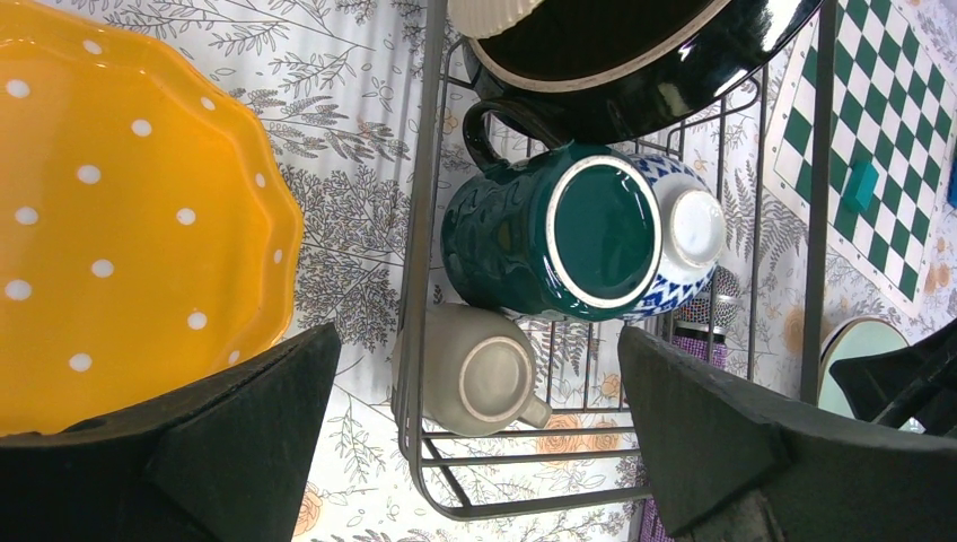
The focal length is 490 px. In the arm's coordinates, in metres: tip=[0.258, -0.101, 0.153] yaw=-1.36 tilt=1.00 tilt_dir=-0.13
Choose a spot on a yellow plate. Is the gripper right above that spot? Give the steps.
Yellow plate: pixel (150, 217)
Where the gripper would land: (360, 318)
Offset right in the picture ≈ -0.101 m
Offset up in the picture ≈ 0.049 m
Picture right, in the arm's axes = (cos(yaw), sin(yaw)) = (cos(-1.36), sin(-1.36)) = (0.209, -0.978)
Picture up, in the arm's axes = (-sin(yaw), cos(yaw)) = (0.978, 0.209)
Move = offset right · picture right + offset up · picture up = -0.101 · (0.209, -0.978) + 0.049 · (0.978, 0.209) = (0.027, 0.109) m
New position = tip + move = (0.258, -0.101) + (0.027, 0.109) = (0.285, 0.008) m
Length of the move = √(0.027² + 0.109²) = 0.112 m
Lined up (within 0.02 m)? 0.112 ≥ 0.02, so no
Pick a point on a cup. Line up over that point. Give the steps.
Cup: pixel (476, 373)
Where the gripper would land: (360, 318)
Offset right in the picture ≈ 0.035 m
Offset up in the picture ≈ -0.022 m
Picture right, in the arm's axes = (cos(yaw), sin(yaw)) = (cos(-1.36), sin(-1.36)) = (0.209, -0.978)
Picture up, in the arm's axes = (-sin(yaw), cos(yaw)) = (0.978, 0.209)
Move = offset right · picture right + offset up · picture up = 0.035 · (0.209, -0.978) + (-0.022) · (0.978, 0.209) = (-0.014, -0.039) m
New position = tip + move = (0.258, -0.101) + (-0.014, -0.039) = (0.244, -0.140) m
Length of the move = √((-0.014)² + (-0.039)²) = 0.041 m
Lined up already (within 0.02 m)? 0.041 ≥ 0.02, so no
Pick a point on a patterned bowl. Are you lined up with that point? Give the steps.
Patterned bowl: pixel (692, 215)
Where the gripper would land: (360, 318)
Offset right in the picture ≈ 0.178 m
Offset up in the picture ≈ 0.062 m
Picture right, in the arm's axes = (cos(yaw), sin(yaw)) = (cos(-1.36), sin(-1.36)) = (0.209, -0.978)
Picture up, in the arm's axes = (-sin(yaw), cos(yaw)) = (0.978, 0.209)
Move = offset right · picture right + offset up · picture up = 0.178 · (0.209, -0.978) + 0.062 · (0.978, 0.209) = (0.098, -0.161) m
New position = tip + move = (0.258, -0.101) + (0.098, -0.161) = (0.356, -0.262) m
Length of the move = √(0.098² + (-0.161)²) = 0.188 m
Lined up (within 0.02 m)? 0.188 ≥ 0.02, so no
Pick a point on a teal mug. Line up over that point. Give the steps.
Teal mug: pixel (553, 219)
Where the gripper would land: (360, 318)
Offset right in the picture ≈ 0.054 m
Offset up in the picture ≈ 0.045 m
Picture right, in the arm's axes = (cos(yaw), sin(yaw)) = (cos(-1.36), sin(-1.36)) = (0.209, -0.978)
Picture up, in the arm's axes = (-sin(yaw), cos(yaw)) = (0.978, 0.209)
Move = offset right · picture right + offset up · picture up = 0.054 · (0.209, -0.978) + 0.045 · (0.978, 0.209) = (0.055, -0.043) m
New position = tip + move = (0.258, -0.101) + (0.055, -0.043) = (0.313, -0.144) m
Length of the move = √(0.055² + (-0.043)²) = 0.070 m
Lined up already (within 0.02 m)? 0.070 ≥ 0.02, so no
